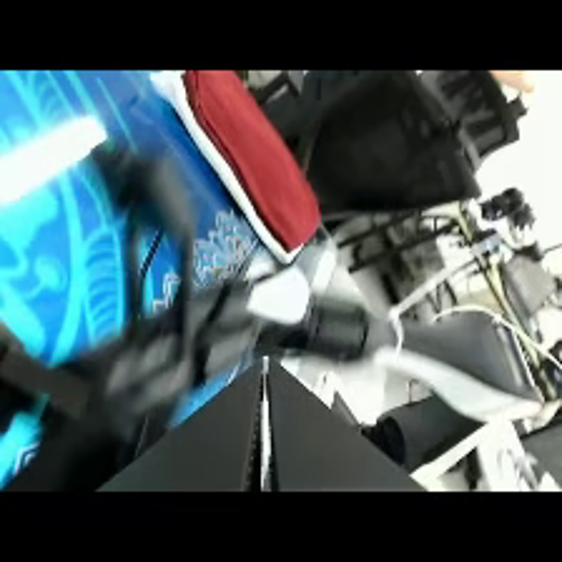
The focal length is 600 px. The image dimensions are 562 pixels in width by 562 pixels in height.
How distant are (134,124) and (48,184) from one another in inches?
8.68

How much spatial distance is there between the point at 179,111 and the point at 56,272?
1.230 feet

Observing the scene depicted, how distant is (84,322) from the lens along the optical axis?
625 mm

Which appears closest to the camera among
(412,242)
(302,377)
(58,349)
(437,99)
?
(58,349)

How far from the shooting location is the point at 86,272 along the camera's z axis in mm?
651

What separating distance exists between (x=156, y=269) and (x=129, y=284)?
6.8cm

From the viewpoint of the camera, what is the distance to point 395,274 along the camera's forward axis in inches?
158.01

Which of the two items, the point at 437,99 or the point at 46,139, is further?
the point at 437,99

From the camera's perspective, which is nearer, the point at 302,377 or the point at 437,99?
the point at 302,377

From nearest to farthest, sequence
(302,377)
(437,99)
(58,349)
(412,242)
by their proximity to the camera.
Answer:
(58,349), (302,377), (437,99), (412,242)

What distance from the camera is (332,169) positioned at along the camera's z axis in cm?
176.9

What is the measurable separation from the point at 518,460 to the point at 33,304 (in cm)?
170.9

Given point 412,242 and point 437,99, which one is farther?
point 412,242

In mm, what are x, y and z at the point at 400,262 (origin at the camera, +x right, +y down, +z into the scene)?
(968, -198, 4227)

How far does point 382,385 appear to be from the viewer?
122.1 cm

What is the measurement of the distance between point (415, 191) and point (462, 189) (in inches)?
5.20

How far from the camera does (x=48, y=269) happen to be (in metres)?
0.61

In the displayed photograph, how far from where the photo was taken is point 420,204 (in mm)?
1784

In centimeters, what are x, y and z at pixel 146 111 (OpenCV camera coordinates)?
(-16.5, -25.7, 86.4)

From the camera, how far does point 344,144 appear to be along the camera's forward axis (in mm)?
1705

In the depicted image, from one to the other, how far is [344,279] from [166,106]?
542 mm

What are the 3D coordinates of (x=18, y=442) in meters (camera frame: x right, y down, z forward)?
(-0.204, 0.128, 0.504)

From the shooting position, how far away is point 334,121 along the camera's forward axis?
1667 mm
